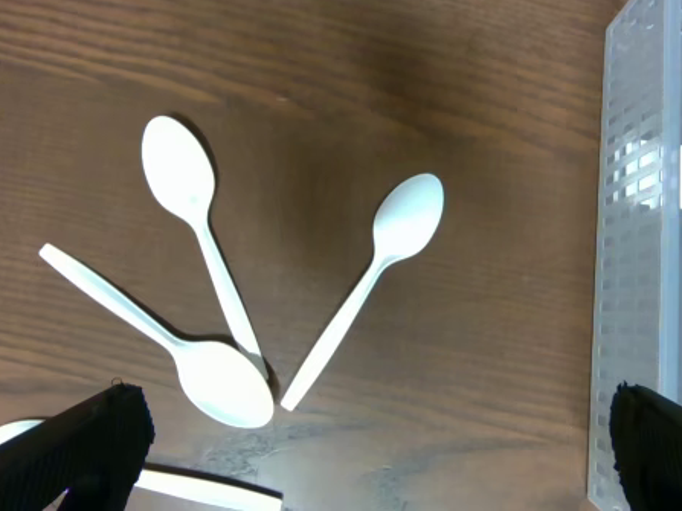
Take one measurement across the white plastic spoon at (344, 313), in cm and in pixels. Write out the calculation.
True span: about 17.0 cm
Edges: (282, 406), (435, 177)
Span in pixels = sqrt((435 - 282)^2 + (406 - 177)^2) = 275 px
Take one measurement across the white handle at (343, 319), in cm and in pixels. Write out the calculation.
True span: about 10.2 cm
Edges: (285, 408), (380, 264)
Span in pixels = sqrt((380 - 285)^2 + (408 - 264)^2) = 173 px
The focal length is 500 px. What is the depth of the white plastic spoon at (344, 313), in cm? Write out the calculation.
Distance from the camera = focal length * true span / span in pixels = 500 * 17.0 / 275 = 30.9 cm
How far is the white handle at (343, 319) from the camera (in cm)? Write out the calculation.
Distance from the camera = focal length * true span / span in pixels = 500 * 10.2 / 173 = 29.5 cm
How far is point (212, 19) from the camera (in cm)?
32.5
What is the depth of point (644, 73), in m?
0.286
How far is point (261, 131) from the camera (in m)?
0.316
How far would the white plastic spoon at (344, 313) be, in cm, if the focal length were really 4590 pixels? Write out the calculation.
Distance from the camera = focal length * true span / span in pixels = 4590 * 17.0 / 275 = 283.7 cm
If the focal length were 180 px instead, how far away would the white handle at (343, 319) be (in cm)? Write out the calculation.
Distance from the camera = focal length * true span / span in pixels = 180 * 10.2 / 173 = 10.6 cm
